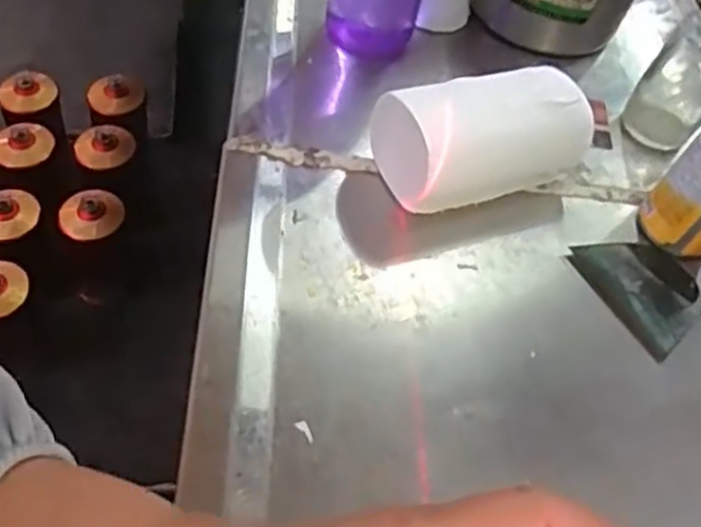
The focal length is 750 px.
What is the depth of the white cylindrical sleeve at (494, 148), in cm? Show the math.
Edge pixels: (372, 158), (593, 115)
Physical size ~ 15.0 cm
Apparent size = sqrt((593 - 372)**2 + (158 - 115)**2) = 225 px
Depth = focal length * physical size / apparent size = 750 * 15.0 / 225 = 50.0 cm
